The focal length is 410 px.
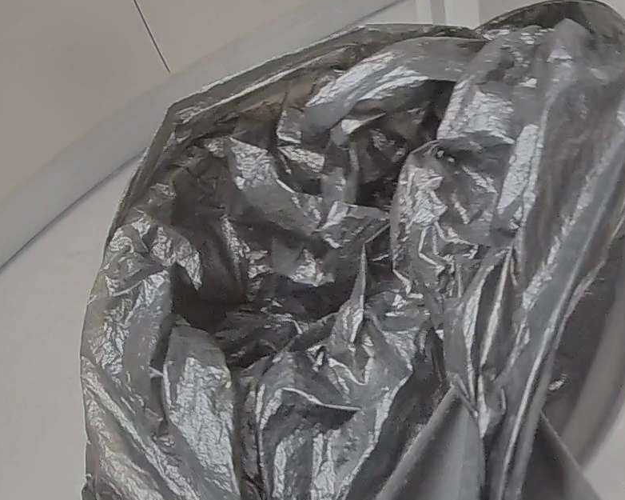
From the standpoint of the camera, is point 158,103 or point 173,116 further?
point 158,103

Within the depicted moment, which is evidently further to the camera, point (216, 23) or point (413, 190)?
point (216, 23)

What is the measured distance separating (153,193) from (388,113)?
11.0cm

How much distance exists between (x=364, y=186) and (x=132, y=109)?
608 mm

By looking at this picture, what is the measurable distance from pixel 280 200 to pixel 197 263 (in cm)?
4.5

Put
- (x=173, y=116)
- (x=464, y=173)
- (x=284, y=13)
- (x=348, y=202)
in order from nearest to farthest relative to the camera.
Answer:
(x=464, y=173)
(x=348, y=202)
(x=173, y=116)
(x=284, y=13)

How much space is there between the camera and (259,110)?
0.632 feet

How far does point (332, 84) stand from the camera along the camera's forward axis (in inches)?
6.09

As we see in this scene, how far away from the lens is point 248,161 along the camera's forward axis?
6.93 inches

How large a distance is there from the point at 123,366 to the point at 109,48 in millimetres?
545

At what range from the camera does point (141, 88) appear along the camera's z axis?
598 mm

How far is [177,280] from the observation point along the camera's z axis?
16.7cm

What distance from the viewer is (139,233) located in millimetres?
178

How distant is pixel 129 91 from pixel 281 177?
1.751 feet

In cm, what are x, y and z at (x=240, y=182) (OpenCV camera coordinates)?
(-3.0, -2.7, 17.6)

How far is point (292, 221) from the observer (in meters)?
0.163

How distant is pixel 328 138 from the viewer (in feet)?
0.525

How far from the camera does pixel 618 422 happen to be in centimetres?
8.9

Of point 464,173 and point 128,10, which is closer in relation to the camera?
point 464,173

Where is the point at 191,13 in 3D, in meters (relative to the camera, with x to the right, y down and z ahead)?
(-0.198, -0.327, 0.568)

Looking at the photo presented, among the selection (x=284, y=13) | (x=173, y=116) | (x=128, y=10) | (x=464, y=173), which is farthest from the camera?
(x=284, y=13)

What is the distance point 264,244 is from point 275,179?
0.033 meters

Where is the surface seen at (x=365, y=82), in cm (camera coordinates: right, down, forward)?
(1.7, -6.1, 14.6)
